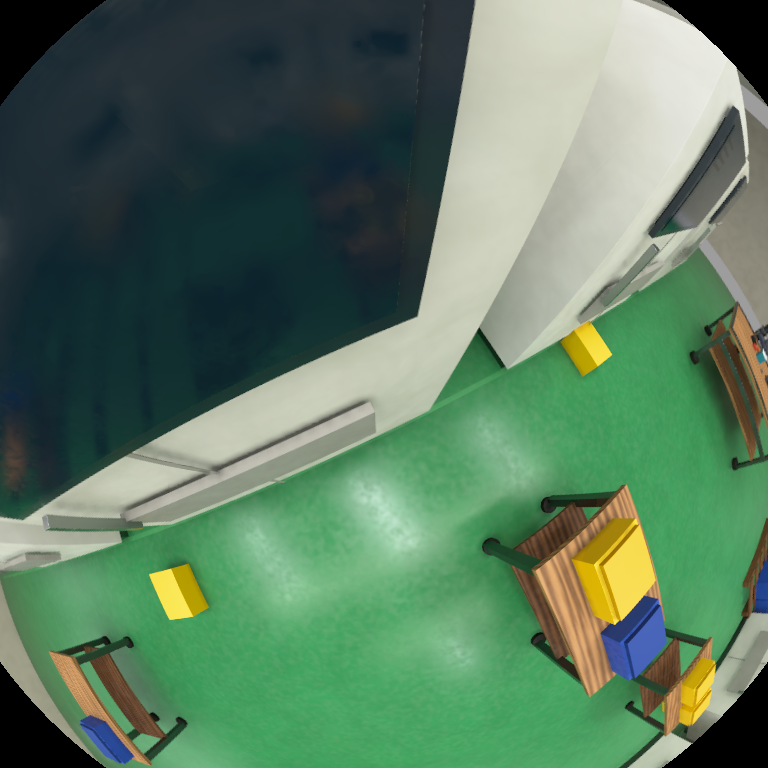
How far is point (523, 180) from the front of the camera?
1.119ft

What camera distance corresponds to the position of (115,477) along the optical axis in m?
0.526

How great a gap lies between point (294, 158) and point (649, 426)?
3.151 metres

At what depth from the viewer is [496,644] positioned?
129.1 centimetres

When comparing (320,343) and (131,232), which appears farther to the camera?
(320,343)

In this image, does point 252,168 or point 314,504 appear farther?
point 314,504

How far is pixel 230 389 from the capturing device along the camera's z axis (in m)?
0.423

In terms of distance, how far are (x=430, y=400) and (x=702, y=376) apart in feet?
13.308

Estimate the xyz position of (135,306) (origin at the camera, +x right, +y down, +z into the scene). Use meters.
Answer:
(-0.241, -0.075, 0.196)

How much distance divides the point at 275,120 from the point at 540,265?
1.412 metres

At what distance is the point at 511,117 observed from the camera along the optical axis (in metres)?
0.223

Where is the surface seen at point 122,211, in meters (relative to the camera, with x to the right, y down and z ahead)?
(-0.194, -0.128, 0.119)

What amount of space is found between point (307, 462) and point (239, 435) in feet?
1.556

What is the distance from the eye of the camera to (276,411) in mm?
699

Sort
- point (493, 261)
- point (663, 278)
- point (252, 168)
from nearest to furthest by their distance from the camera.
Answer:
point (252, 168), point (493, 261), point (663, 278)

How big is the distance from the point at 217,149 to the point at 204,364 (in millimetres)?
274

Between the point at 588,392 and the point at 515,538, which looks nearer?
the point at 515,538

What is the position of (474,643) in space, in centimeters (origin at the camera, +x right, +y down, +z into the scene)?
(61.7, 176.9, 130.6)

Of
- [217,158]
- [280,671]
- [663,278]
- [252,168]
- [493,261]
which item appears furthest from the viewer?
[663,278]

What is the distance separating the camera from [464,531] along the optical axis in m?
1.617

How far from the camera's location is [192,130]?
10.5cm

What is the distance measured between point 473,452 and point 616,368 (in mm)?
1721

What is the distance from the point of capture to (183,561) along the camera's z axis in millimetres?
1443
